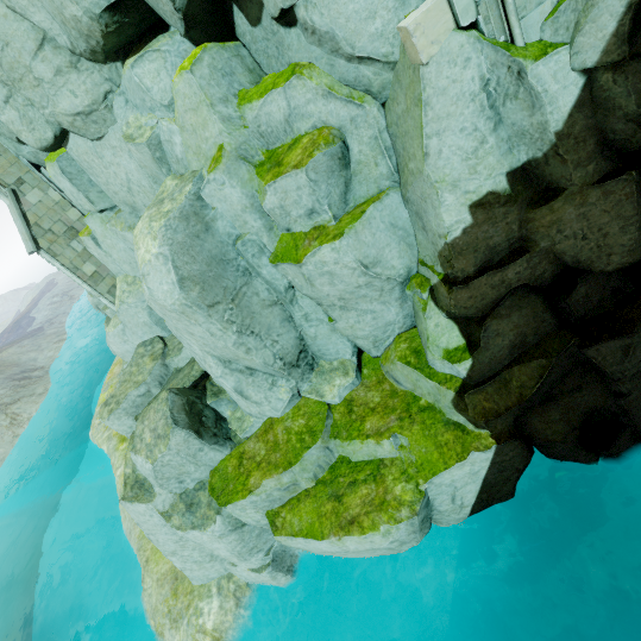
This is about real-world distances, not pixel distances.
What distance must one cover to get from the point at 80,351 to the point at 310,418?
131 feet

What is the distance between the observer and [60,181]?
11.6 metres

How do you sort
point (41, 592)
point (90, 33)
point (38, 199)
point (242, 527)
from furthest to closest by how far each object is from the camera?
point (41, 592) > point (38, 199) > point (242, 527) > point (90, 33)

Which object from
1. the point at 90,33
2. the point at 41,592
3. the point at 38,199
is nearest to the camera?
the point at 90,33

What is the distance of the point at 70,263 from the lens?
13962mm

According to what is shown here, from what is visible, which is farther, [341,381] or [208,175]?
[341,381]

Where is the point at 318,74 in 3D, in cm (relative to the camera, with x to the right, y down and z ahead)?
(-6, -381, 605)

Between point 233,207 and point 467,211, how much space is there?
4.20 metres

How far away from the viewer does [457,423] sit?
7.20 meters

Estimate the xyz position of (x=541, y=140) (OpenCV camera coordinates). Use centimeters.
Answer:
(278, -226, 506)

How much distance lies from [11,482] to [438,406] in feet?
112

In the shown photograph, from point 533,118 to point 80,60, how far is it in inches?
345

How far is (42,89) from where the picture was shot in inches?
324

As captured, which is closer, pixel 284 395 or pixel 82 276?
pixel 284 395

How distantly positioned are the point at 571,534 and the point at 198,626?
30.9 ft

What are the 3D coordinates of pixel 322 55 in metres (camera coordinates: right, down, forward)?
(0.01, -3.97, 5.86)

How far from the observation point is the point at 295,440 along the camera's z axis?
830 cm

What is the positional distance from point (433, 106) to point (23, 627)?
32621 millimetres

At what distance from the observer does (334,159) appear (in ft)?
20.8

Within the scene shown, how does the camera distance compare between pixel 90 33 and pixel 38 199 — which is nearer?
pixel 90 33

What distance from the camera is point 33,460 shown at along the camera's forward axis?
93.4 feet

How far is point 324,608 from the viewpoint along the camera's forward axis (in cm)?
937

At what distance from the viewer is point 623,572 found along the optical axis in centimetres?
708
